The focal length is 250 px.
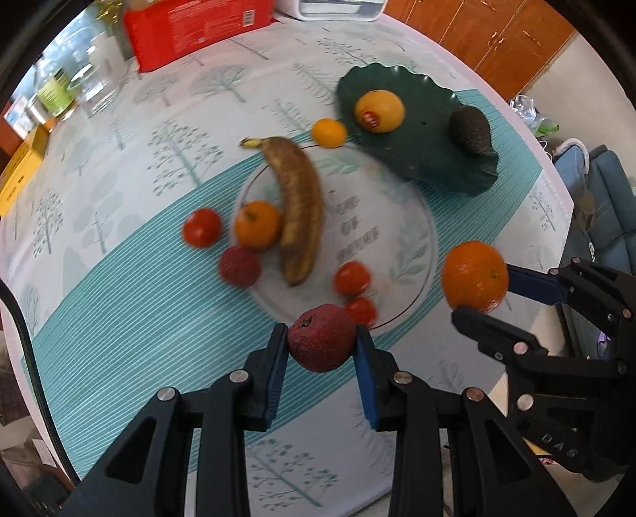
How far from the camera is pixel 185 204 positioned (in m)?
0.21

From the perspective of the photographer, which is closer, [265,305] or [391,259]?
[265,305]

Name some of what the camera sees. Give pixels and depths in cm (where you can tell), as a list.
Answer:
- avocado [471,129]: 22.9 cm
- dark red fruit [321,343]: 10.1 cm
- clear glass plate [406,255]
- green leaf dish [421,159]: 24.9 cm
- browned banana [298,211]: 18.8 cm

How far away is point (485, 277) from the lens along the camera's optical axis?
0.11 metres

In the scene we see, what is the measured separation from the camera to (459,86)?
1.090ft

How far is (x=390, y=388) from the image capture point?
75mm

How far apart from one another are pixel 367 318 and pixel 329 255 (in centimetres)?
6.5

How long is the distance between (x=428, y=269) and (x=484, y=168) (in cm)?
17.6

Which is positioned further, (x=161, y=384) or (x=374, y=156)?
(x=374, y=156)

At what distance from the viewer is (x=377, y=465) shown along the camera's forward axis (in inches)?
7.03

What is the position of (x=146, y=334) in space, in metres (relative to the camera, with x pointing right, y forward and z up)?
(-0.156, 0.178, -0.059)

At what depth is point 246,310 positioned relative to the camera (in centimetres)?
19.7

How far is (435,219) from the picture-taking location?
9.53 inches

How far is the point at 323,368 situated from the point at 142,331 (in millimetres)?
180

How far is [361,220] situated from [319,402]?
171 millimetres

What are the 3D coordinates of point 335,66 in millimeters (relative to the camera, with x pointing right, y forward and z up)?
(30, 285, 318)

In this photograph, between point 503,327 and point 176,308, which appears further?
point 176,308

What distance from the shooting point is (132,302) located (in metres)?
0.18
